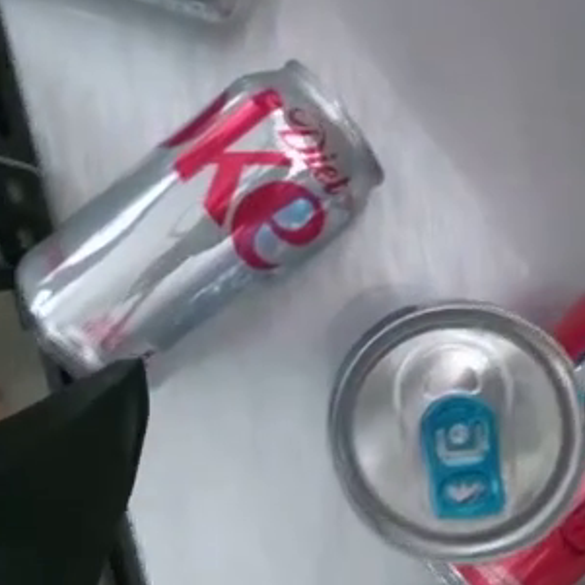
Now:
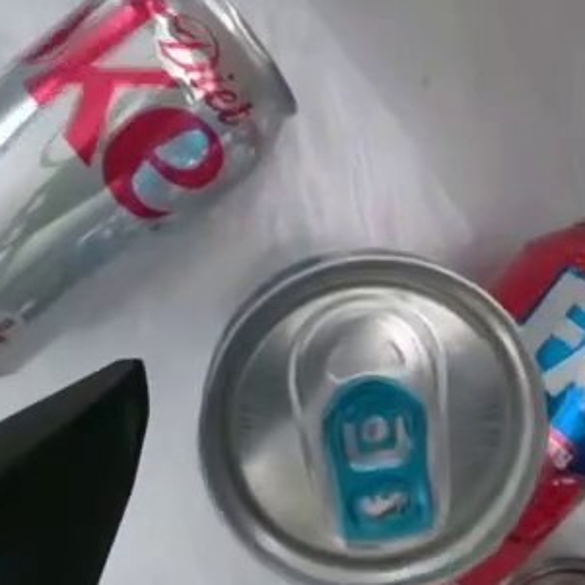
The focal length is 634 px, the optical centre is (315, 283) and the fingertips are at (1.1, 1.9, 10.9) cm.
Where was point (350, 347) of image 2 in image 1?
[439, 373]
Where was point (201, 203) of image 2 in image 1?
[302, 257]
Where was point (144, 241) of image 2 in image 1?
[256, 288]
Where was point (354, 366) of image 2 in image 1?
[443, 386]
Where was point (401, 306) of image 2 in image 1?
[479, 343]
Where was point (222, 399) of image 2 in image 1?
[345, 410]
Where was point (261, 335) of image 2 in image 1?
[372, 364]
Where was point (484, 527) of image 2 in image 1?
[544, 514]
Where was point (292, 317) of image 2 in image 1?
[396, 351]
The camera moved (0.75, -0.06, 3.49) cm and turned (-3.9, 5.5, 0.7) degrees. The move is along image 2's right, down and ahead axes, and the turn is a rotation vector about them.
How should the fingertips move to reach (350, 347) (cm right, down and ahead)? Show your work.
Same point in image 1: (439, 373)
Lens distortion: small
Without the rotation = (439, 373) rotated by (3.9, -5.5, -0.7) degrees = (377, 327)
Shift in x = 377 − 350 = 27 px
Pixels from centre = 377 − 315 = 62 px
Depth = (focal length × move right − pixels from centre × move ahead) / shift = (634 × 0.75 − 62 × 3.49) / 27 = (475.5 − 216.38) / 27 = 259.12 / 27 = 9.6 cm
Right of the camera = (x − centre x) × depth / focal length = (350 − 315) × 9.6 / 634 = 0.5 cm
Down from the camera = (y − centre y) × depth / focal length = (347 − 283) × 9.6 / 634 = 1.0 cm
From the fingertips = (right, down, depth) − fingertips = (0.5, 1.0, 9.6) − (1.1, 1.9, 10.9) = (-0.6, -0.9, -1.3) cm
Would closing now pinch that exact spot? maybe
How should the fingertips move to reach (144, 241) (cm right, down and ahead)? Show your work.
Same point in image 1: (256, 288)
Lens distortion: small
Without the rotation = (256, 288) rotated by (3.9, -5.5, -0.7) degrees = (193, 246)
Shift in x = 193 − 144 = 49 px
Pixels from centre = 193 − 315 = -122 px
Depth = (focal length × move right − pixels from centre × move ahead) / shift = (634 × 0.75 − (-122) × 3.49) / 49 = (475.5 − (-425.78)) / 49 = 901.28 / 49 = 18.4 cm
Right of the camera = (x − centre x) × depth / focal length = (144 − 315) × 18.4 / 634 = -5.0 cm
Down from the camera = (y − centre y) × depth / focal length = (241 − 283) × 18.4 / 634 = -1.2 cm
From the fingertips = (right, down, depth) − fingertips = (-5.0, -1.2, 18.4) − (1.1, 1.9, 10.9) = (-6.1, -3.1, 7.5) cm
Would closing now pinch that exact spot? no
